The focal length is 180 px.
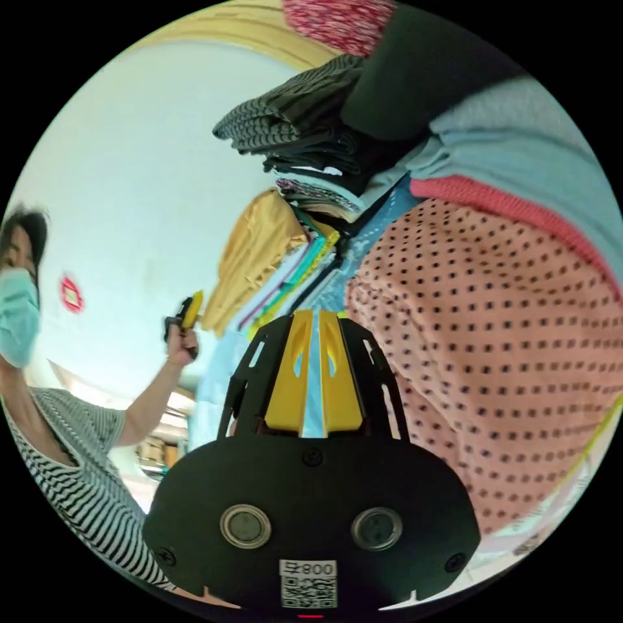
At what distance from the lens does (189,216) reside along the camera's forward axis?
1.966ft

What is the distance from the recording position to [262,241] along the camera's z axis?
390 mm

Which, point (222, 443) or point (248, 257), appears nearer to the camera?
point (222, 443)

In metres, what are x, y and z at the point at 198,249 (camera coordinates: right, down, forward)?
(-0.538, -0.316, 0.711)

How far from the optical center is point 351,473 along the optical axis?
4.0cm

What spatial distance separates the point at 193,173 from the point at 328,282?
0.71 m

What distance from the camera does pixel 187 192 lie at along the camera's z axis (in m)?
0.53

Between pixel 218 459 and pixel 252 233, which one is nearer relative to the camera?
pixel 218 459

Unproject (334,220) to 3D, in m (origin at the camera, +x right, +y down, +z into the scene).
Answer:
(0.056, -0.274, 0.473)

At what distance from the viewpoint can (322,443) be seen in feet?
0.16

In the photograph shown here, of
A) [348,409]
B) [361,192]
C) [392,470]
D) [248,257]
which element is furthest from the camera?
[248,257]

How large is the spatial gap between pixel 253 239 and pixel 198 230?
1.553 ft

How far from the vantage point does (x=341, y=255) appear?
0.48m

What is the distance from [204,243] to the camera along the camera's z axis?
708 mm

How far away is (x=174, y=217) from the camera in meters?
0.56

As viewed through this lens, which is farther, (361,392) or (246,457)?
(361,392)

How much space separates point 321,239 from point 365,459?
39.7cm

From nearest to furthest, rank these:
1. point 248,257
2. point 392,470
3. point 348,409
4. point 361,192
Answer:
point 392,470 → point 348,409 → point 361,192 → point 248,257

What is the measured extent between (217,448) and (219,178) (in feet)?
2.92

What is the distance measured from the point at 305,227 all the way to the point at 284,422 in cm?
40.3

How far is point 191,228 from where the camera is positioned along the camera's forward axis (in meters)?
0.64

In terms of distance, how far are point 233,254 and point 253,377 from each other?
19.29 inches

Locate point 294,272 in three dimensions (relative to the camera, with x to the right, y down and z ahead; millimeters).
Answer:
(-48, -108, 428)
